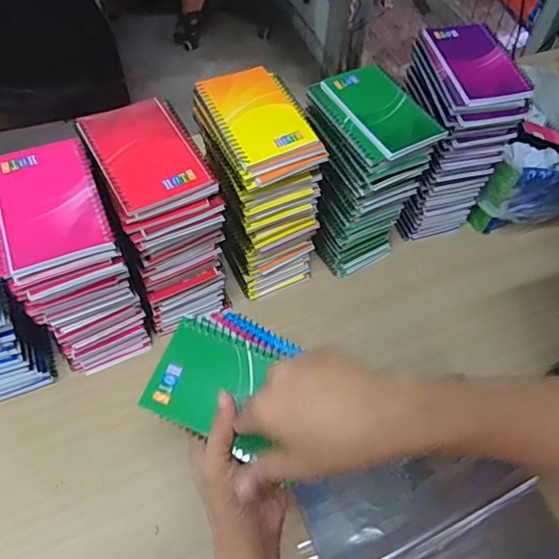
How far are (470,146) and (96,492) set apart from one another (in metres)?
0.580

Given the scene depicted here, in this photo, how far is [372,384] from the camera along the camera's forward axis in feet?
1.031

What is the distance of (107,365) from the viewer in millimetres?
653

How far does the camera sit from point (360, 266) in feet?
2.388

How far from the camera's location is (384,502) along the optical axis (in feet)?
1.850

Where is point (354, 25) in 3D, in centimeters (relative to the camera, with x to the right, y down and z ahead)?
(34.8, -117.5, 228.4)

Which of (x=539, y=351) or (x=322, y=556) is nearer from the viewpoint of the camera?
(x=322, y=556)

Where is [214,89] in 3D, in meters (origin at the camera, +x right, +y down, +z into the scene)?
(-0.068, -0.205, 0.545)

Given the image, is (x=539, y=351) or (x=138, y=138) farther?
(x=539, y=351)

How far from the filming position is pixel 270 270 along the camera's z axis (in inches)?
26.57

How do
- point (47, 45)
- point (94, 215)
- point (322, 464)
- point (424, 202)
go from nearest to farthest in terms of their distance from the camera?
point (322, 464) → point (94, 215) → point (424, 202) → point (47, 45)

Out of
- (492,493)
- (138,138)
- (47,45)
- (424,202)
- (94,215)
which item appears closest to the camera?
(94,215)

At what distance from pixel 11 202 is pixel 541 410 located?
45.3cm

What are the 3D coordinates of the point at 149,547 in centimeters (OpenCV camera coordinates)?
(-13.1, 27.3, 54.8)

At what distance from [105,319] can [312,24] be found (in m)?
2.504

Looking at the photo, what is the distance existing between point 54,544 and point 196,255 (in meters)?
0.327

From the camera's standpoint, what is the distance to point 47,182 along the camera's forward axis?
47.4 cm

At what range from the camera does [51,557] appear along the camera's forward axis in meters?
0.545

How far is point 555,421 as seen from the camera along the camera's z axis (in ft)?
1.063

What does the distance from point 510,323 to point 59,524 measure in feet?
1.960

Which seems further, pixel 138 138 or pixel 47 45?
pixel 47 45

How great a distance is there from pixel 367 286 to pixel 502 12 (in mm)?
1126

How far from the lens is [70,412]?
24.87 inches
